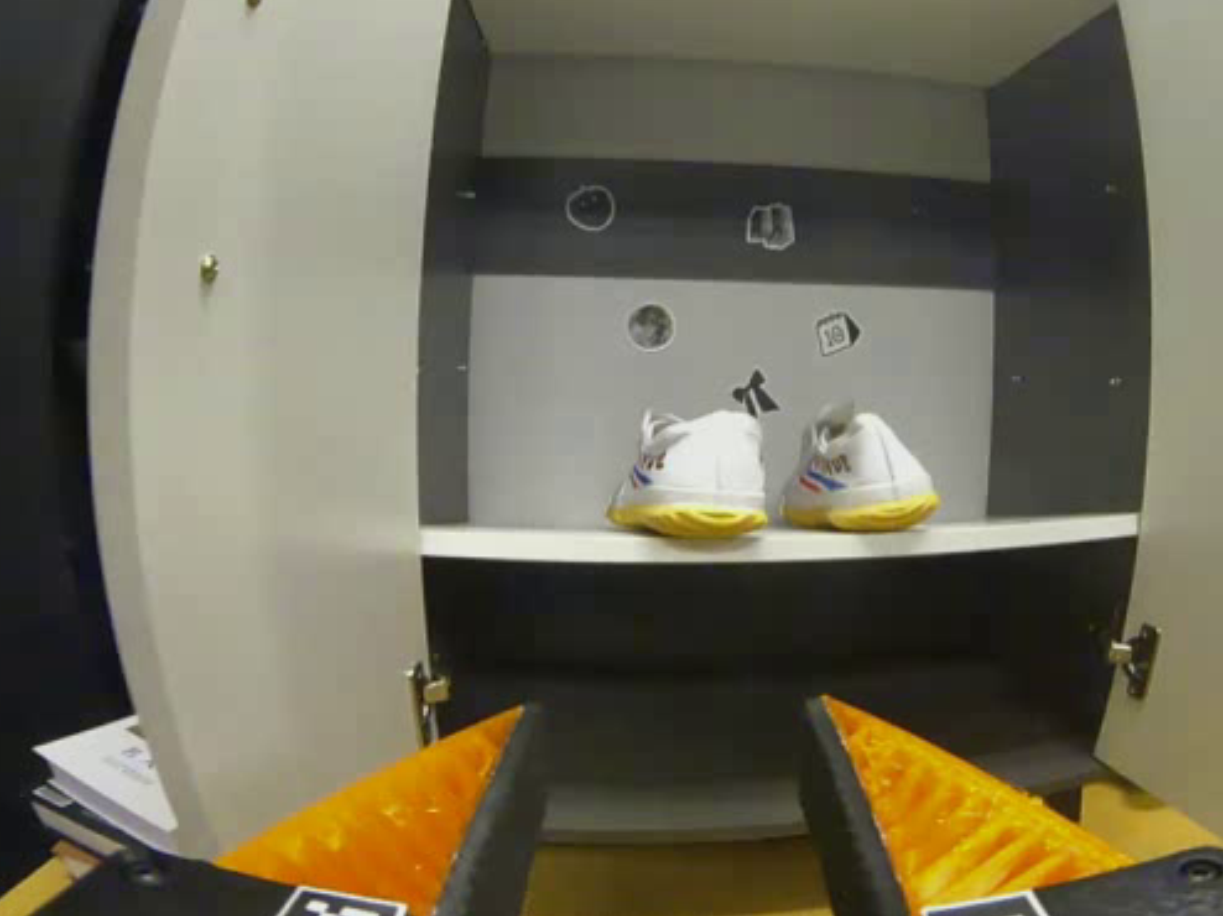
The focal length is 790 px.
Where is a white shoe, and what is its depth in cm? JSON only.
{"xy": [696, 483], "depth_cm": 39.8}
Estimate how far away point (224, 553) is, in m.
0.20
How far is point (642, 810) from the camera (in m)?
0.41
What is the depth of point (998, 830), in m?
0.09
